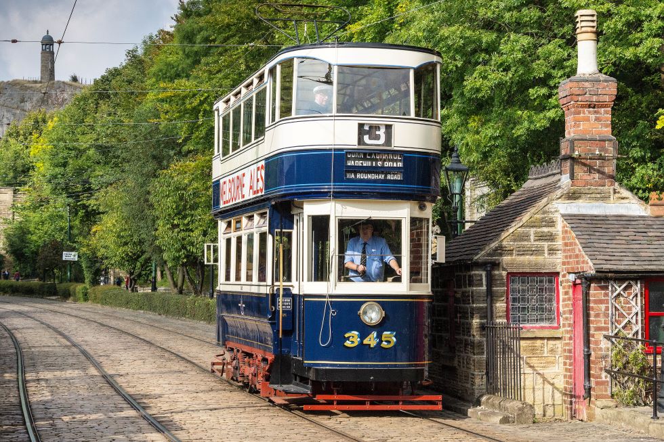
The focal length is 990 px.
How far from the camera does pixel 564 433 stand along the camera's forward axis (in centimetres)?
1362

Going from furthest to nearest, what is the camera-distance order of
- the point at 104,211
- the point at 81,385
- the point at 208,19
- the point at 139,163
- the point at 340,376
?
the point at 104,211 > the point at 139,163 > the point at 208,19 > the point at 81,385 > the point at 340,376

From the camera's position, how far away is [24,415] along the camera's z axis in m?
14.2

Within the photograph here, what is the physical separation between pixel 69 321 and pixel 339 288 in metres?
27.9

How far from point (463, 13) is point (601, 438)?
12778 mm

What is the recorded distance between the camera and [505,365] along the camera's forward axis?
15508mm

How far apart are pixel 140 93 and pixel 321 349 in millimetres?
51214

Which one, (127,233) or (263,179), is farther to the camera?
(127,233)

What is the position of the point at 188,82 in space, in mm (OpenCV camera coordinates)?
(-5655, -5455, 38875)

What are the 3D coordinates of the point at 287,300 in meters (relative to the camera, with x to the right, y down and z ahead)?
(-0.65, 1.17, 14.39)

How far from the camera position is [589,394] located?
1492 cm

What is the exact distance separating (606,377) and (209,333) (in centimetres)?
2080

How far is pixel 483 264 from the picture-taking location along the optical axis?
15.7 meters

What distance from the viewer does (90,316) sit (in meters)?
43.9

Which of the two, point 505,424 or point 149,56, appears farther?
point 149,56

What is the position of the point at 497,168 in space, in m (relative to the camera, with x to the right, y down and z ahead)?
(4.71, -1.48, 27.98)

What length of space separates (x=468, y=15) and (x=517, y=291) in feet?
30.5

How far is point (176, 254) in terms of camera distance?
42.3 metres

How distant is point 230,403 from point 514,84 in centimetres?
1017

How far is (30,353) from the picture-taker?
24.8 m

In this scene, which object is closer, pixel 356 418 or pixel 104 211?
pixel 356 418

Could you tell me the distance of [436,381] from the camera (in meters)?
17.7

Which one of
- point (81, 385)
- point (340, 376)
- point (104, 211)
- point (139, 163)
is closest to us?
point (340, 376)
